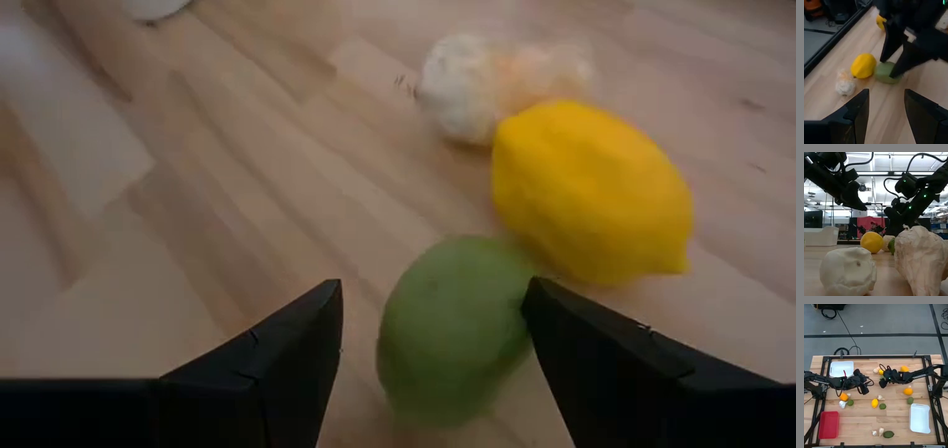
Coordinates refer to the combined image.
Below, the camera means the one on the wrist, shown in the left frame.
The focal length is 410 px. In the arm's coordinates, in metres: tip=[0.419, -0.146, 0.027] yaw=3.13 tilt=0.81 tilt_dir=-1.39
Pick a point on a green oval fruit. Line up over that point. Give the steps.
Green oval fruit: at (454, 325)
Going straight down, the gripper lands at: (443, 298)
Error right in the picture: about 0.003 m
Error up in the picture: about -0.007 m
Picture right, in the arm's axes = (cos(yaw), sin(yaw)) = (cos(3.13), sin(3.13)) = (-1.000, 0.012)
Picture up, in the arm's axes = (-sin(yaw), cos(yaw)) = (-0.012, -1.000)
Move = error right * picture right + error up * picture up = 0.003 * (-1.000, 0.012) + (-0.007) * (-0.012, -1.000) = (-0.003, 0.007) m
Goal = tip + move = (0.419, -0.146) + (-0.003, 0.007) = (0.416, -0.139) m
Length of the move = sqrt((-0.003)^2 + 0.007^2) = 0.008 m
Lined up to begin with (within 0.02 m)? 0.008 < 0.02, so yes
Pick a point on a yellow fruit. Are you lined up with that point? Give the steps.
Yellow fruit: at (591, 187)
Going straight down, the gripper lands at: (443, 298)
Error right in the picture: about 0.043 m
Error up in the picture: about 0.027 m
Picture right, in the arm's axes = (cos(yaw), sin(yaw)) = (cos(3.13), sin(3.13)) = (-1.000, 0.012)
Picture up, in the arm's axes = (-sin(yaw), cos(yaw)) = (-0.012, -1.000)
Move = error right * picture right + error up * picture up = 0.043 * (-1.000, 0.012) + 0.027 * (-0.012, -1.000) = (-0.043, -0.026) m
Goal = tip + move = (0.419, -0.146) + (-0.043, -0.026) = (0.376, -0.172) m
Length of the move = sqrt((-0.043)^2 + (-0.026)^2) = 0.050 m
Lined up (within 0.02 m)? 0.050 >= 0.02, so no
